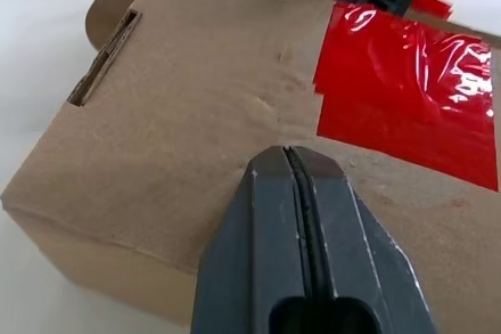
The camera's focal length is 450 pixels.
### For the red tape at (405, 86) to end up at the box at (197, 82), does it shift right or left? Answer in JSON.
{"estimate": "left"}

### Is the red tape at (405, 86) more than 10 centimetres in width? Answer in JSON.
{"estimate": false}

